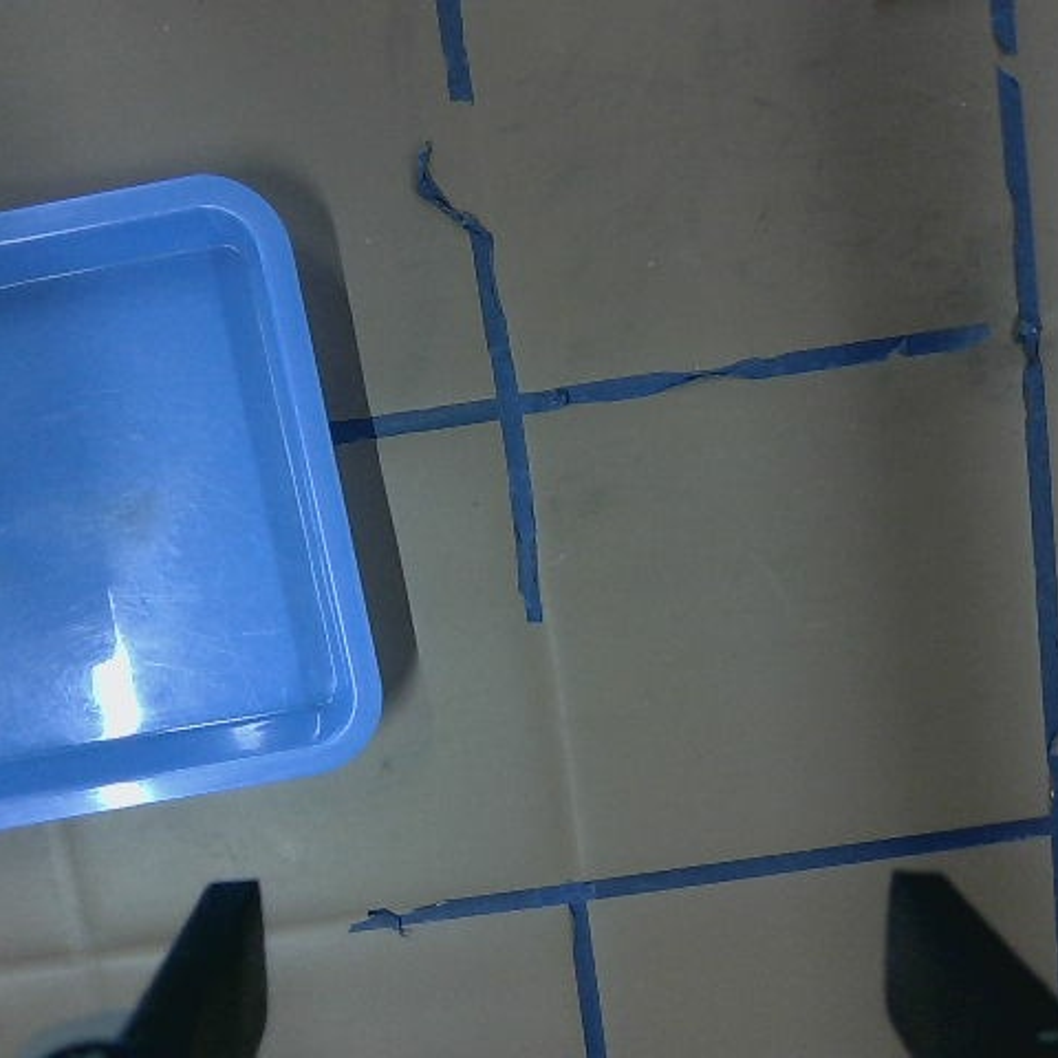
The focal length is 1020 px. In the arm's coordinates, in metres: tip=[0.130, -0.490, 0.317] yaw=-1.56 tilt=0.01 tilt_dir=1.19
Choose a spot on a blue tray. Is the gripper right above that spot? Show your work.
Blue tray: pixel (76, 596)
Going straight down, the gripper lands at: (530, 593)
Offset right in the picture ≈ -0.214 m
Offset up in the picture ≈ 0.001 m
Picture right, in the arm's axes = (cos(yaw), sin(yaw)) = (cos(-1.56), sin(-1.56)) = (0.011, -1.000)
Picture up, in the arm's axes = (-sin(yaw), cos(yaw)) = (1.000, 0.011)
Move = offset right · picture right + offset up · picture up = -0.214 · (0.011, -1.000) + 0.001 · (1.000, 0.011) = (-0.001, 0.214) m
New position = tip + move = (0.130, -0.490) + (-0.001, 0.214) = (0.129, -0.276) m
Distance to move = √((-0.001)² + 0.214²) = 0.214 m
Lined up (within 0.02 m)? 0.214 ≥ 0.02, so no
